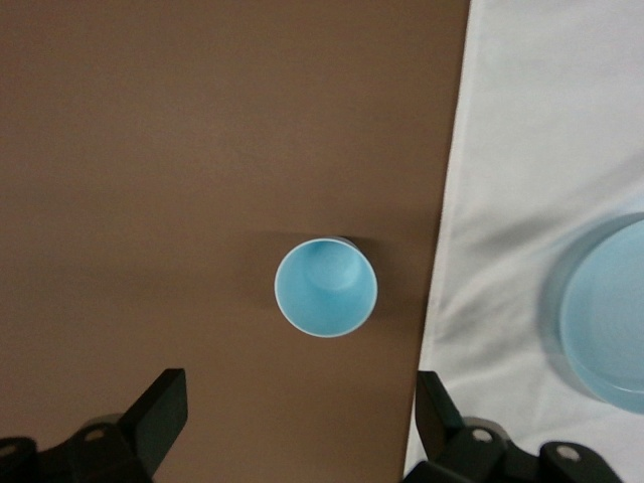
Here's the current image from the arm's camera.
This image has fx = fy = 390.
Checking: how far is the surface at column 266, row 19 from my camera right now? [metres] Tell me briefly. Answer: Looks like 0.339 metres.
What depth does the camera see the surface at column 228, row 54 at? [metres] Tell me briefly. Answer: Approximately 0.346 metres.
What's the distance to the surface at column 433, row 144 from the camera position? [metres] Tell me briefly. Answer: The surface at column 433, row 144 sits about 0.345 metres away.
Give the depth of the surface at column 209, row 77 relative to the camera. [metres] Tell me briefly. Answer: Somewhere near 0.351 metres.
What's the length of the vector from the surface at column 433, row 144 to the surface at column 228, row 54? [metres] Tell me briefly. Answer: Around 0.199 metres.
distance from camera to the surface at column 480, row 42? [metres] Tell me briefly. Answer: Its depth is about 0.328 metres.
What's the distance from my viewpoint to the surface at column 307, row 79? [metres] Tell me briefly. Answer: 0.345 metres.
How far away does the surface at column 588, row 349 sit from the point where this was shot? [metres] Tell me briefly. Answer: Looks like 0.359 metres.
